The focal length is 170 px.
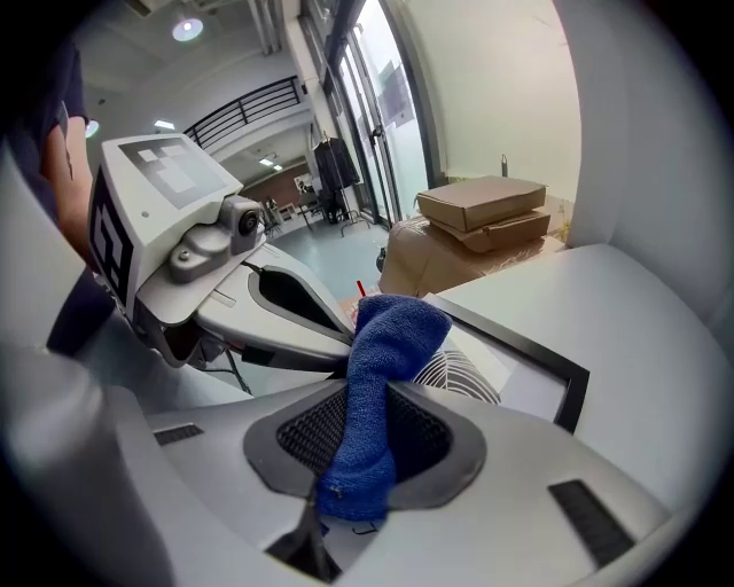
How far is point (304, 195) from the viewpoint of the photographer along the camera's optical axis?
11.593ft

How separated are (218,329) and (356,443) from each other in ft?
0.311

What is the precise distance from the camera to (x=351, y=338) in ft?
0.406

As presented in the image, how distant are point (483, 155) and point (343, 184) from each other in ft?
7.226

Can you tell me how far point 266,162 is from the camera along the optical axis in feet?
10.975

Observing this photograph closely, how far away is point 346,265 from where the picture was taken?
2033 mm

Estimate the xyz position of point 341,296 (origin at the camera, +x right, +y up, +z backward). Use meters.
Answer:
(-0.250, -0.024, -1.628)

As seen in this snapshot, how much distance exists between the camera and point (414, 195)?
4.736ft

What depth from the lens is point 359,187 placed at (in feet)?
9.791

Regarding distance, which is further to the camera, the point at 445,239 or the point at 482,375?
the point at 445,239

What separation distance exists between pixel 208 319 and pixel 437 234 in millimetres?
434

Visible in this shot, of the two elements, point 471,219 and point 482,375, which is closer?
point 482,375

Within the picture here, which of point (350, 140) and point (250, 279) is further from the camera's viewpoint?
point (350, 140)

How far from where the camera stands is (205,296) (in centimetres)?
7.0

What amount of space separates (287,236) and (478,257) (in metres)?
4.404

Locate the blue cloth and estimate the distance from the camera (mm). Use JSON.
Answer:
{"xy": [384, 345], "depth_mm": 106}

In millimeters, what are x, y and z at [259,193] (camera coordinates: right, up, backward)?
(-2754, 2578, -3651)

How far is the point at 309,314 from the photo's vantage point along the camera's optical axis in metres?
0.128
